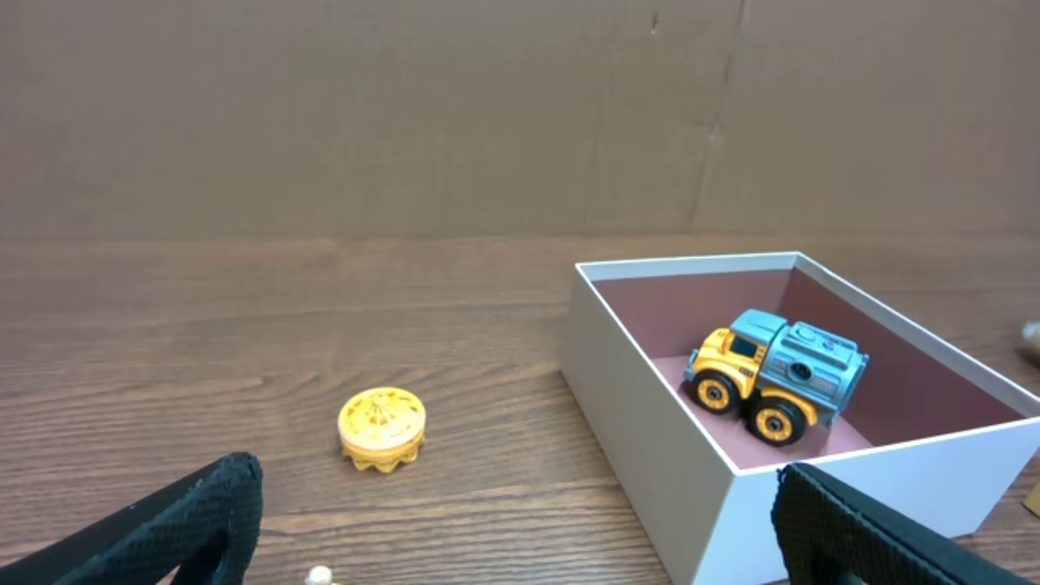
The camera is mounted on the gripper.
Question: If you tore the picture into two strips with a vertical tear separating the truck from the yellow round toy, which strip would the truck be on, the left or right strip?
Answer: right

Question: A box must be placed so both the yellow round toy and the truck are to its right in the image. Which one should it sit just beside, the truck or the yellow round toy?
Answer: the yellow round toy

